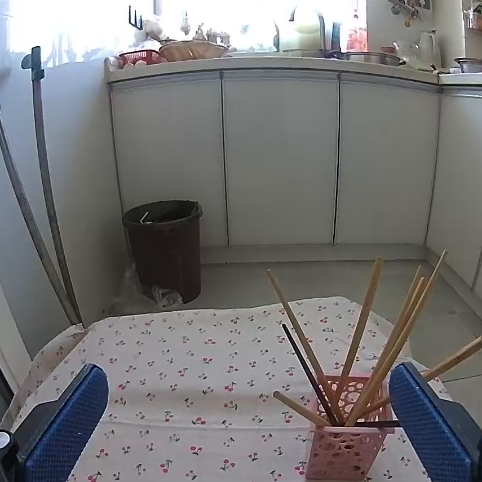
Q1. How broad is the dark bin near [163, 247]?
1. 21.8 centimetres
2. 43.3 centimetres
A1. 1. 21.8 centimetres

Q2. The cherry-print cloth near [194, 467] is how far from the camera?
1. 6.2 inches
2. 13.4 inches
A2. 2. 13.4 inches

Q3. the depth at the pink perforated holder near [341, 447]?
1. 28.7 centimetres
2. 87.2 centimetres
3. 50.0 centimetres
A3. 1. 28.7 centimetres

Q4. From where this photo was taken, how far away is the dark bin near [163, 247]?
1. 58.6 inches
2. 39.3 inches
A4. 2. 39.3 inches

